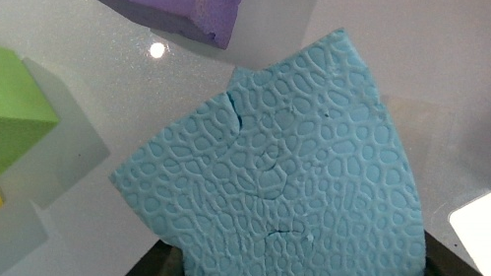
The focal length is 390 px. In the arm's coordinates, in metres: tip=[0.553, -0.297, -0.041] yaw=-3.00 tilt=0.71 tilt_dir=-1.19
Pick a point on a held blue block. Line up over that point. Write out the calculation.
Held blue block: at (284, 217)
Spot straight below the gripper: (287, 225)
Gap right in the image: about 0.001 m
Gap up in the image: about 0.002 m
Image right, in the arm's axes = (cos(yaw), sin(yaw)) = (cos(-3.00), sin(-3.00)) = (-0.990, -0.141)
Image up, in the arm's axes = (-sin(yaw), cos(yaw)) = (0.141, -0.990)
Move = gap right * image right + gap up * image up = 0.001 * (-0.990, -0.141) + 0.002 * (0.141, -0.990) = (-0.001, -0.002) m
Goal = tip + move = (0.553, -0.297) + (-0.001, -0.002) = (0.552, -0.299) m
Length of the move = sqrt((-0.001)^2 + (-0.002)^2) = 0.002 m
Lined up to begin with (within 0.02 m)? 0.002 < 0.02, so yes
